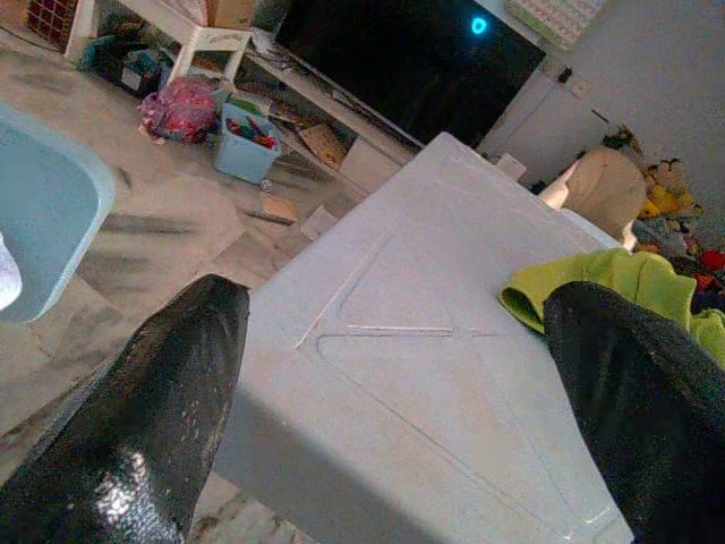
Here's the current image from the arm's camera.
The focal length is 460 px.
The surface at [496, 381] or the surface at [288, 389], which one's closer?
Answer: surface at [288, 389]
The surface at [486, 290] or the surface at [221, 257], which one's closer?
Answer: surface at [486, 290]
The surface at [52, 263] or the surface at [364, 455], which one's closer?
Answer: surface at [364, 455]
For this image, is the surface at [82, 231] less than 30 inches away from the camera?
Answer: Yes
